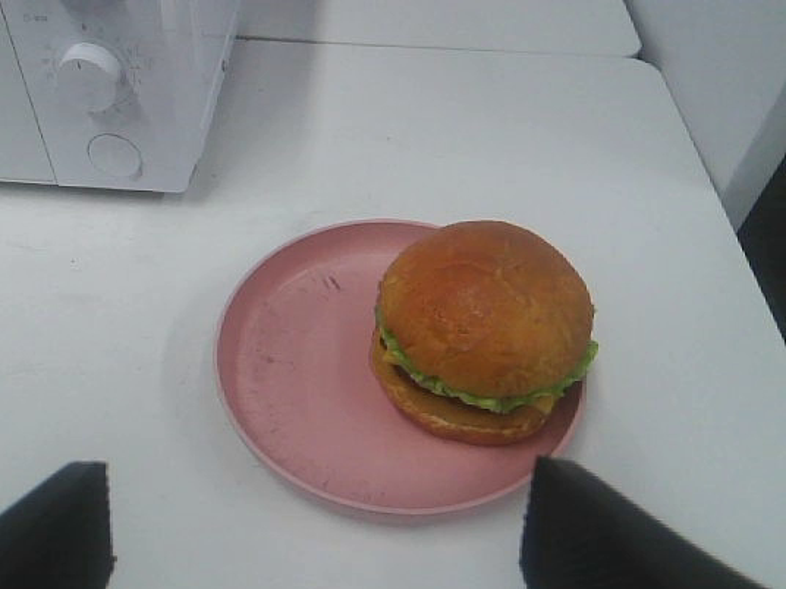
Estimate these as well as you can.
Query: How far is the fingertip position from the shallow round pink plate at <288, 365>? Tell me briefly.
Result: Estimated at 31.7 centimetres.
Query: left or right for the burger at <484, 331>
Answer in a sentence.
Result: I'd say right.
